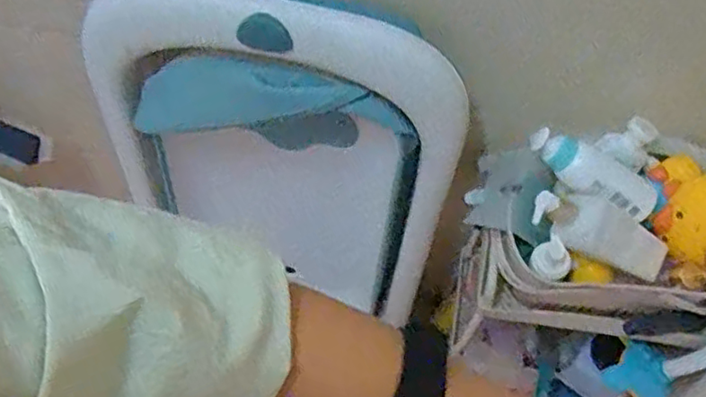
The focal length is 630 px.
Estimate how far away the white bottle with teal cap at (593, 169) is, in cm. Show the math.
Edge pixels: (530, 142), (656, 202)
Actual size ≈ 16.8 cm
Size in pixels = √((656 - 530)² + (202 - 142)²) = 140 px
Depth = focal length × actual size / size in pixels = 630 × 16.8 / 140 = 75.6 cm
